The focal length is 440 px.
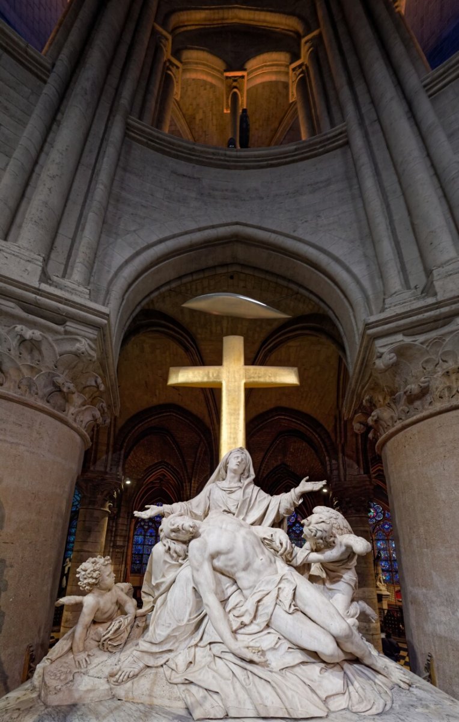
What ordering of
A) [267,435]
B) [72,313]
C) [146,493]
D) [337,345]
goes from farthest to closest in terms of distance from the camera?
[146,493] > [267,435] > [337,345] > [72,313]

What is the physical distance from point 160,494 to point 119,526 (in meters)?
4.92

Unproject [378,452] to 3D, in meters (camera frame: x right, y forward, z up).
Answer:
(1.75, 5.20, -1.08)

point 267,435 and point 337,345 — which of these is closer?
point 337,345

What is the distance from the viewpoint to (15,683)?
3.43 m

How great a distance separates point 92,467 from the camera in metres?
10.4

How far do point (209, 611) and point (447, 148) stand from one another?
5.70 m

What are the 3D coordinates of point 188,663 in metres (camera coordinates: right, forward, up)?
(-0.20, 2.11, -1.44)

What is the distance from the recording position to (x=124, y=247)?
5855 millimetres

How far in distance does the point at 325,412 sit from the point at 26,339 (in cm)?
911

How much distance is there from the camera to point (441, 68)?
629 centimetres

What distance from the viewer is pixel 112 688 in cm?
208

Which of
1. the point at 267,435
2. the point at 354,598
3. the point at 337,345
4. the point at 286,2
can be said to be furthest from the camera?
the point at 267,435

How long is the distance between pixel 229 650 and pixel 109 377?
140 inches

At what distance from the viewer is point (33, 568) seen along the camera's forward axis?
12.2 ft

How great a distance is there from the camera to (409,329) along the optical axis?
4465mm

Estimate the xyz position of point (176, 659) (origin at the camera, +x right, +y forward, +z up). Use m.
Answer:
(-0.26, 2.13, -1.43)

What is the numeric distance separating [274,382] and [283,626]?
223 centimetres

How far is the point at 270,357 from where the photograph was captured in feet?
34.3

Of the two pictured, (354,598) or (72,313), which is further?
(72,313)

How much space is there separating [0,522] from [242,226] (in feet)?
16.3

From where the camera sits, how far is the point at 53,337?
169 inches

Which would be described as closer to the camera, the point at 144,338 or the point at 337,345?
the point at 337,345
